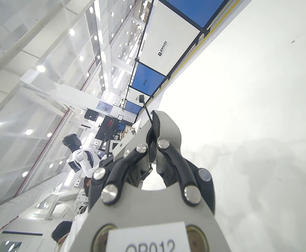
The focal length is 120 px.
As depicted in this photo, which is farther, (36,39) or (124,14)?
(124,14)

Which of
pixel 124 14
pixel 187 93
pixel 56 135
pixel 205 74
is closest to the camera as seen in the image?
pixel 205 74

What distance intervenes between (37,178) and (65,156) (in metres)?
1.466

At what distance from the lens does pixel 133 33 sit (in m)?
6.586

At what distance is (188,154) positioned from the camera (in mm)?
264

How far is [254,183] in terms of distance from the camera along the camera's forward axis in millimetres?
132

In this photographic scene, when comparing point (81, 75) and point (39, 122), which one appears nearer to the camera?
point (39, 122)

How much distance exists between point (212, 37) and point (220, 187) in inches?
83.05

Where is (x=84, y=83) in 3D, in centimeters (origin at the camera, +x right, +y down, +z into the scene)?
(-391.9, -204.3, 594.4)

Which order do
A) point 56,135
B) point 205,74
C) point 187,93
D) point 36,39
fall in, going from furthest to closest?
1. point 56,135
2. point 36,39
3. point 187,93
4. point 205,74

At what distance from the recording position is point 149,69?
2942 millimetres

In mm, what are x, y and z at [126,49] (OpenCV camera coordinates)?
(-1741, -4279, 6527)

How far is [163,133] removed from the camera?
4.02 inches

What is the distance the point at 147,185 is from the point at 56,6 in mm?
6702

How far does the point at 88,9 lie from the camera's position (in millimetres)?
4632

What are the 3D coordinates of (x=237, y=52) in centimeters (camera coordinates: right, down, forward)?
(18.6, -15.1, 24.3)

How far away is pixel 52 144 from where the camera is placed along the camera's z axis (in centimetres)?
542.2

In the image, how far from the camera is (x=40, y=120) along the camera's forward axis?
4.833 metres

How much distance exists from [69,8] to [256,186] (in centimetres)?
694.8

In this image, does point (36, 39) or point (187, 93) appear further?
point (36, 39)

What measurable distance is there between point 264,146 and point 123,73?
7318 millimetres

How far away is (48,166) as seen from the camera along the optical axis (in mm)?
5839

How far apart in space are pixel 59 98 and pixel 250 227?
5879 millimetres
